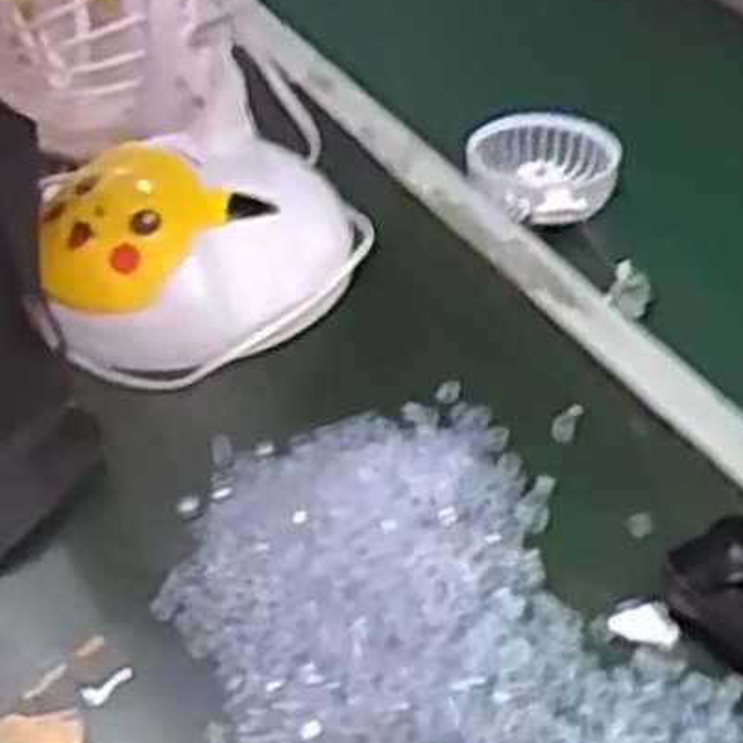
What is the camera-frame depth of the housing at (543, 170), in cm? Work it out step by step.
Edges: (464, 161), (622, 161)
Actual size across the line of sight ≈ 9.6 cm
Apparent size = 622 - 464 = 158 px
Focal length ≈ 1370 px
Depth = focal length · actual size / apparent size = 1370 · 9.6 / 158 = 83.2 cm
